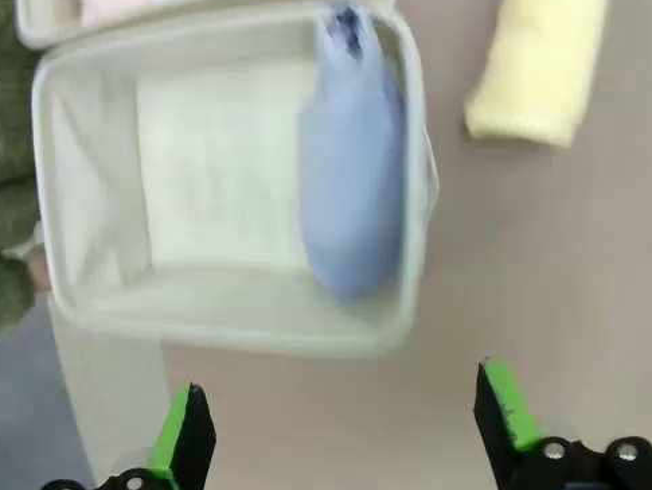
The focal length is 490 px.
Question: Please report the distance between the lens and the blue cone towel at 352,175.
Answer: About 0.299 m

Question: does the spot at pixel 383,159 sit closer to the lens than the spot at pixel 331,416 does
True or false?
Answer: True

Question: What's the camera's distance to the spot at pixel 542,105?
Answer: About 0.310 m

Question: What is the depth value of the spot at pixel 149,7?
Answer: About 0.285 m

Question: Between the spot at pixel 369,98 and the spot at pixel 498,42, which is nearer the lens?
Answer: The spot at pixel 369,98

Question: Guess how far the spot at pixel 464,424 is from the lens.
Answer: About 0.462 m

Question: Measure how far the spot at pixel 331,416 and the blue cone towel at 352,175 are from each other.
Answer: About 0.293 m

